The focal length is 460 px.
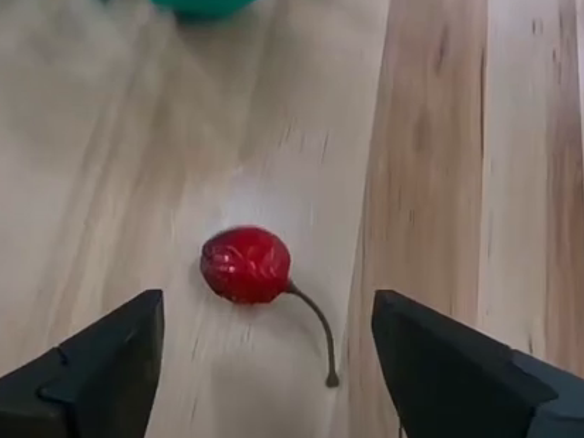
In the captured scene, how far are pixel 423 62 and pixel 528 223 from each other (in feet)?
0.233

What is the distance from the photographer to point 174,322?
0.398ft

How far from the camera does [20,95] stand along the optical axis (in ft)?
0.418

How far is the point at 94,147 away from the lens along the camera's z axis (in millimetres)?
130

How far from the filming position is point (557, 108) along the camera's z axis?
199mm

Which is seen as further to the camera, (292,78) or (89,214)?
(292,78)

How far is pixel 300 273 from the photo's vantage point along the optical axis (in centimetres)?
13.8

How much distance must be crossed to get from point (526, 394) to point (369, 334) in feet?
0.249

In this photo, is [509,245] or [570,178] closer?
[509,245]

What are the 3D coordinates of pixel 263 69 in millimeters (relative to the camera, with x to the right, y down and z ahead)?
(-10, -51, 159)

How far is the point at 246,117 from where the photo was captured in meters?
0.150

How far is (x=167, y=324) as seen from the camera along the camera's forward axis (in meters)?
0.120

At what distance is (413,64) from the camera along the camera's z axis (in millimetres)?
182

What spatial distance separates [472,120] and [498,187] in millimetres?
27

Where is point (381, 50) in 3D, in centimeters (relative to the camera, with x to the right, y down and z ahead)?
(3.3, -6.3, 17.9)

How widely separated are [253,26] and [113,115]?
2.42 inches

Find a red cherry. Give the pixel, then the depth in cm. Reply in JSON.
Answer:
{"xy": [245, 263], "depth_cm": 11.7}

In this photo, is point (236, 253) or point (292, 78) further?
point (292, 78)
